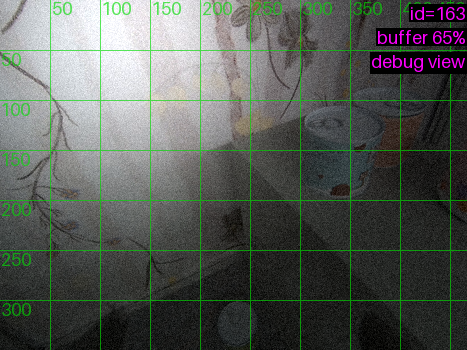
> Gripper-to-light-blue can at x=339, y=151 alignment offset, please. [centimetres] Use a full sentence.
For the TCP to aim directly at the light-blue can at x=339, y=151, the required in-plane correction is 9.2 cm right and 1.7 cm up.
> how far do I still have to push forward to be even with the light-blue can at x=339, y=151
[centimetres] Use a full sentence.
Moving straight along its axis, the tool tip reaches the level of the light-blue can at x=339, y=151 after 14.2 cm.
